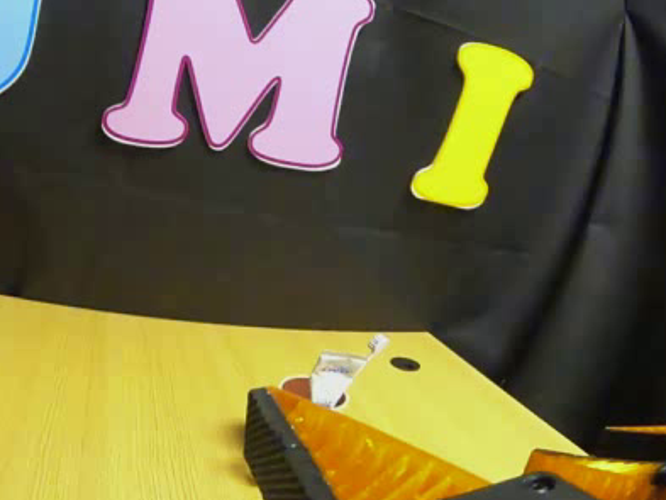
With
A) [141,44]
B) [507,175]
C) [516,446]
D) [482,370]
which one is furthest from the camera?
[482,370]

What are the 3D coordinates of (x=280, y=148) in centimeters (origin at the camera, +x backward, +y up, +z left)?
(-73.6, 15.8, 7.0)

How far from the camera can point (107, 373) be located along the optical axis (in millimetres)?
633

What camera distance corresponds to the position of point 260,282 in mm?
834

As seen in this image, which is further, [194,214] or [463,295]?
[463,295]

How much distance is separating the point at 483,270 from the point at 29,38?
34.48 inches

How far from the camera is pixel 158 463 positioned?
0.508 m

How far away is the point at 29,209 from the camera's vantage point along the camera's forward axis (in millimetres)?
647

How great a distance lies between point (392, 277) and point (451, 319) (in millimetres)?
203

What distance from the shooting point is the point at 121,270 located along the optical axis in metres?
0.744

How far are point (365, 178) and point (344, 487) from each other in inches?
28.40

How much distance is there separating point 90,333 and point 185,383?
17.1 cm

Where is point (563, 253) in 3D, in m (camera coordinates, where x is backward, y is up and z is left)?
(-1.052, -0.028, -0.483)

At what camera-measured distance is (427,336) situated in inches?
41.18

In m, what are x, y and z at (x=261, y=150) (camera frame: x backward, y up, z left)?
(-0.726, 0.154, 0.095)

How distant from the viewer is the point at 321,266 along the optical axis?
2.825 feet

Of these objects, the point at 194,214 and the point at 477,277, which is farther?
the point at 477,277

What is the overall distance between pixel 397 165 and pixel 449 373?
1.312 feet

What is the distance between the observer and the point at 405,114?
2.614 ft

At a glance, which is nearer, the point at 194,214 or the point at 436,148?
the point at 194,214

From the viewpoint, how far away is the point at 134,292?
2.528ft

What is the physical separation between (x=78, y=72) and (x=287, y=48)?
0.279 metres

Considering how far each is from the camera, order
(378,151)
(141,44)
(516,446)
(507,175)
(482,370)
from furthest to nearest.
(482,370)
(507,175)
(378,151)
(516,446)
(141,44)
